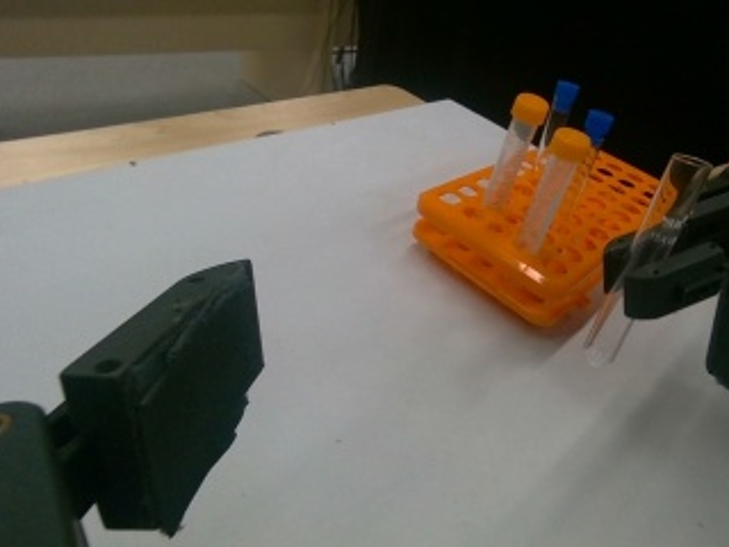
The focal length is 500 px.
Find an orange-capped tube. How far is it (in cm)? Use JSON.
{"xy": [531, 108], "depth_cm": 29.8}
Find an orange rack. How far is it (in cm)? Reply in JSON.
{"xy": [541, 283], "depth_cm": 30.4}
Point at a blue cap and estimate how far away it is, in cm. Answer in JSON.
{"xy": [566, 94], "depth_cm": 36.1}
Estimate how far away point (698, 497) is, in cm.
26.3
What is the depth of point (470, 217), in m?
0.352
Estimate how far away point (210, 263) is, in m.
0.316
